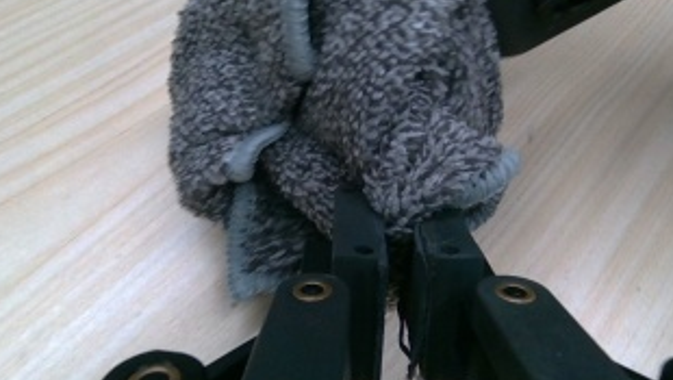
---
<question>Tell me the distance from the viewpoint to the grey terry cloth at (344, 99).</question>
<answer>9.1cm</answer>
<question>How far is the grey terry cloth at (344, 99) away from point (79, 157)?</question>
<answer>10.5cm</answer>
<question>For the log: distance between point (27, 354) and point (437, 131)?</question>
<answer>11.7cm</answer>
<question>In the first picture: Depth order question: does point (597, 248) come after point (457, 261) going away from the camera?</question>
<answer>yes</answer>
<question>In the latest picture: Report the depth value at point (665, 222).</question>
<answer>15.3cm</answer>
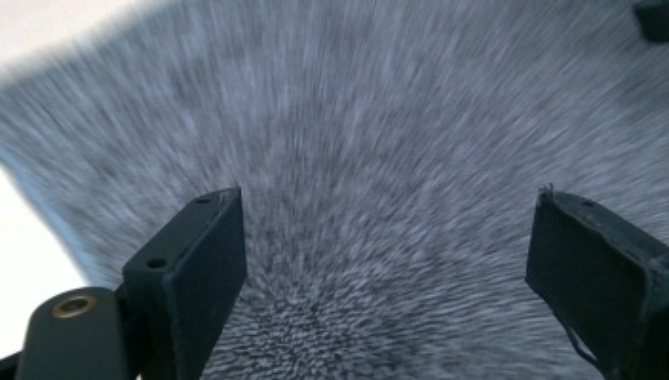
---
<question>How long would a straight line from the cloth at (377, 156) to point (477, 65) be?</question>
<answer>7.3cm</answer>
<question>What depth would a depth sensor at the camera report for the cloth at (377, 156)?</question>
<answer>16.6cm</answer>
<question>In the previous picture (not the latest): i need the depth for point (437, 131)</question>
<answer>8.5cm</answer>
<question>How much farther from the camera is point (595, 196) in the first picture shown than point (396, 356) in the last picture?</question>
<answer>2.6cm</answer>
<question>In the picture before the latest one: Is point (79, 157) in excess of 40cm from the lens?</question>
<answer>no</answer>
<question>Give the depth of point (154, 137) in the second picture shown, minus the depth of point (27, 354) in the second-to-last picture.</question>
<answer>4.3cm</answer>
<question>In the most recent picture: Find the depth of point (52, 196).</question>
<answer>15.0cm</answer>
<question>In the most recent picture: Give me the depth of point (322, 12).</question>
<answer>20.3cm</answer>
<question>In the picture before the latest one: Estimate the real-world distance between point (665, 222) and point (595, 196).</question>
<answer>2.4cm</answer>
